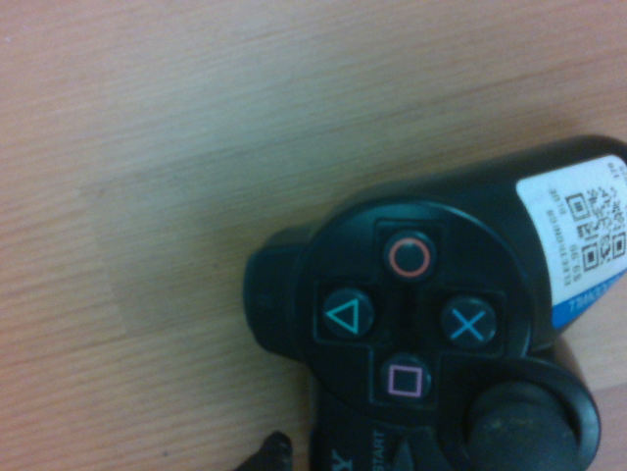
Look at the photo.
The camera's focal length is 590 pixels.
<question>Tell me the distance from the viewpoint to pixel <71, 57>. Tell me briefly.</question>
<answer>It's about 13.9cm away.</answer>
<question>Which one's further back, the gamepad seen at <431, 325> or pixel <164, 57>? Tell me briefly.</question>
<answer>Looks like pixel <164, 57>.</answer>
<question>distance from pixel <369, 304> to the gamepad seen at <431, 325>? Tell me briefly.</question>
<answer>It's about 1.2cm.</answer>
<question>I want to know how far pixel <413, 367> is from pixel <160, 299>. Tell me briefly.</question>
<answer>Roughly 7.1cm.</answer>
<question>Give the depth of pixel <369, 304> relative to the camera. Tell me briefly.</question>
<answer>It's 11.0cm away.</answer>
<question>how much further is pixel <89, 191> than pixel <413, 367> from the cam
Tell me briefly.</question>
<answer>I'd say 3.5cm.</answer>
